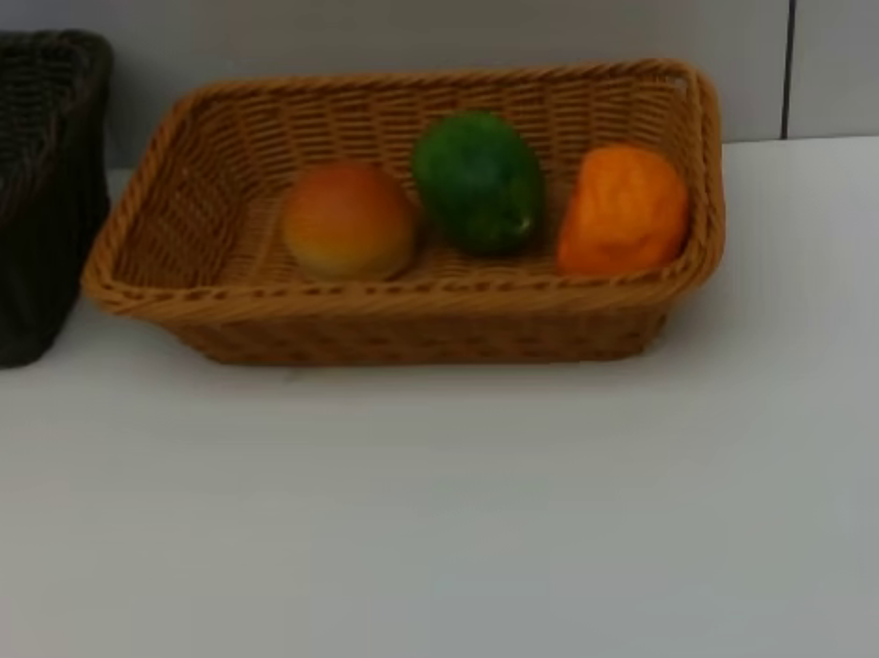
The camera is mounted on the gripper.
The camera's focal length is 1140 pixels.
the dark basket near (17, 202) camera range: 54.9 cm
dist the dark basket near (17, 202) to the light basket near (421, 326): 20.1 cm
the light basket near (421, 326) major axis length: 30.3 cm
